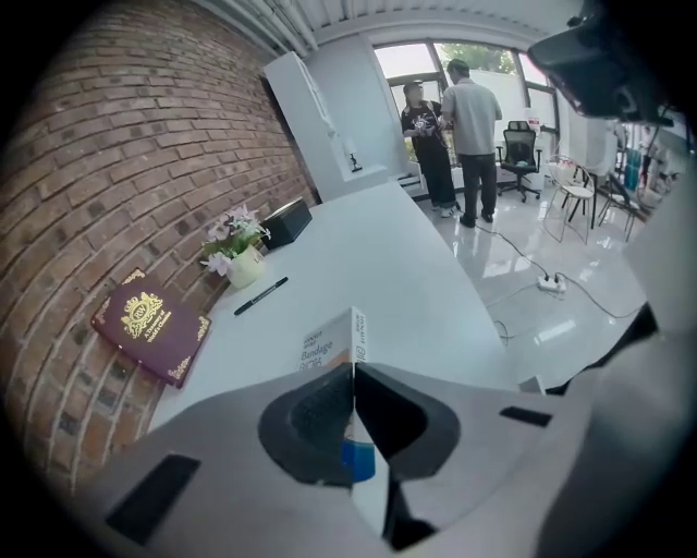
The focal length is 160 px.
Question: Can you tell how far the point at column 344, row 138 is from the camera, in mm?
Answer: 1754mm from the camera.

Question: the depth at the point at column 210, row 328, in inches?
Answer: Its depth is about 11.9in.

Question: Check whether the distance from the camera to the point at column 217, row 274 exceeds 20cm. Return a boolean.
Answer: True

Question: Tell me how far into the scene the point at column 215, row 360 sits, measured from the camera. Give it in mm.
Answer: It's about 224mm away.

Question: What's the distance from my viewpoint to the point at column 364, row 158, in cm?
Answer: It's about 192.2cm away.

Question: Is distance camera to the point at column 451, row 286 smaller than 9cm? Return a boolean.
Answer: False

